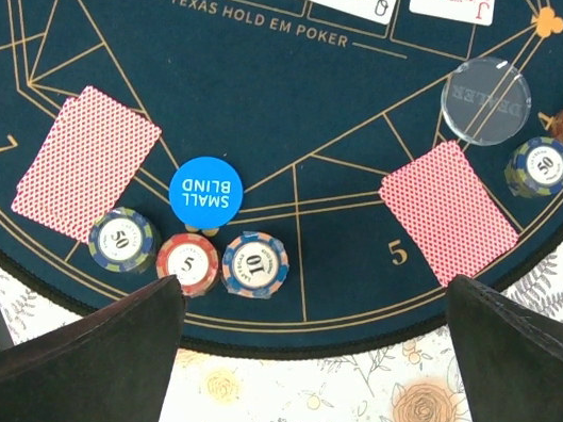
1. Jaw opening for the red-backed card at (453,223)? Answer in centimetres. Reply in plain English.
Measured across, the red-backed card at (453,223) comes to 6.4 cm.
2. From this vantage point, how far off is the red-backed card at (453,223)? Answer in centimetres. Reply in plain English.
The distance between the lens and the red-backed card at (453,223) is 32.6 cm.
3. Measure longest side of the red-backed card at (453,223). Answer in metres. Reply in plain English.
Judging from the image, the red-backed card at (453,223) is about 0.089 m long.
